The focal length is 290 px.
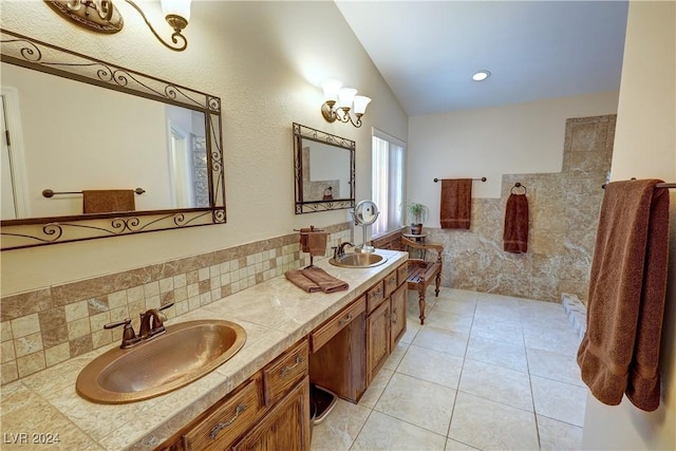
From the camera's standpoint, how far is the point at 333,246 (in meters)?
2.47

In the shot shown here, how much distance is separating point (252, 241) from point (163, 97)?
828mm

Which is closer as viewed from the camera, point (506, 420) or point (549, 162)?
point (506, 420)

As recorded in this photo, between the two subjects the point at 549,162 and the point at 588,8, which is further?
the point at 549,162

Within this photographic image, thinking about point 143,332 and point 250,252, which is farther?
point 250,252

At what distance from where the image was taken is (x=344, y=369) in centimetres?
191

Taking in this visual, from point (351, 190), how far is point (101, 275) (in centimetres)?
200

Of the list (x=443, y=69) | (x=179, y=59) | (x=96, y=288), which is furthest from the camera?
(x=443, y=69)

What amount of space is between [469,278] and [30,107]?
427cm

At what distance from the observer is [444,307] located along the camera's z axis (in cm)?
346

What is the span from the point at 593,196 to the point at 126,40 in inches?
168

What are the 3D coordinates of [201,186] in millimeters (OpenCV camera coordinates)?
(-651, -186, 1376)

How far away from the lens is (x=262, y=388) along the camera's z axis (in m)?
1.03

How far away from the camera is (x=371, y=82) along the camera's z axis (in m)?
2.96

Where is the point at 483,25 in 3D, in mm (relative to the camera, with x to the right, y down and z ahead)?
(1171, -1610, 2332)

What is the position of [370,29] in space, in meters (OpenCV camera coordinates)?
(0.28, -1.72, 2.54)

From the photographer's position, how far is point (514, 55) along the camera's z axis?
2.64m

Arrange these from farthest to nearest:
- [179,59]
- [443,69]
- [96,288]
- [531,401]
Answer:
[443,69] > [531,401] > [179,59] > [96,288]

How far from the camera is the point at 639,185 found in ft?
2.82

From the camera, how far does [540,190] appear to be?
3.48 meters

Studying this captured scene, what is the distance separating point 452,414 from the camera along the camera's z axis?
1847 millimetres

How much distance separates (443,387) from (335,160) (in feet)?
6.32

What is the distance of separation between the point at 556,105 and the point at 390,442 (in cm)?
381
